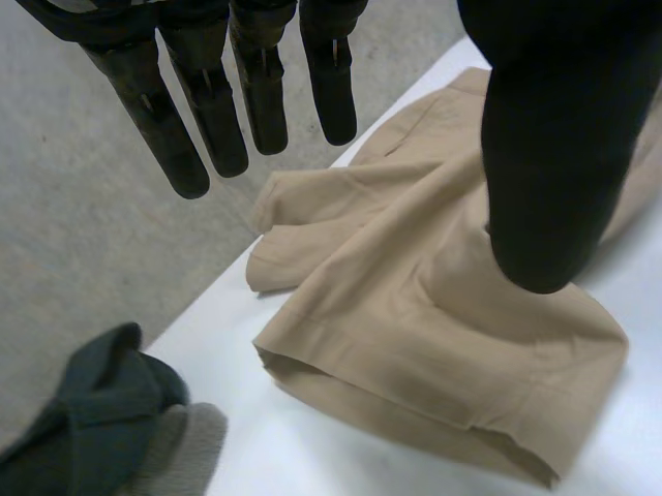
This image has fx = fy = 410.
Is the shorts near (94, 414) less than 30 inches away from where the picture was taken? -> Yep.
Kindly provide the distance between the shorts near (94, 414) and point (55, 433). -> Approximately 1.2 inches.
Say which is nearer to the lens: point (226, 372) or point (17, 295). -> Point (226, 372).
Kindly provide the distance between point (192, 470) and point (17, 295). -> Approximately 17.1 inches.
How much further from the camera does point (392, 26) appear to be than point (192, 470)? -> Approximately 20.5 inches.
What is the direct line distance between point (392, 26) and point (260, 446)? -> Approximately 32.4 inches.
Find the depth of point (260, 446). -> Approximately 12.1 inches.
